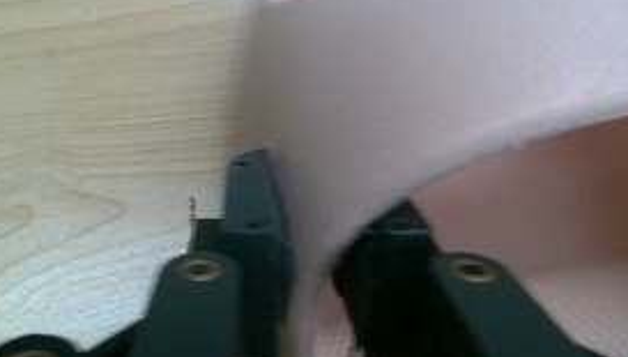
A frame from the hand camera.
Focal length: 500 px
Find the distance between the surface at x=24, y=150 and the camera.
roughly 13.6 cm
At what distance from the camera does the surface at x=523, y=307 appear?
roughly 6.7 cm
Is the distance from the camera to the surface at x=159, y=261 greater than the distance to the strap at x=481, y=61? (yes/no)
yes
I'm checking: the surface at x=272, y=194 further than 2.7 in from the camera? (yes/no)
yes
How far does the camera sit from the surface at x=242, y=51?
roughly 16.7 cm
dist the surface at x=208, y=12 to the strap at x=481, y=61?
roughly 11.6 cm
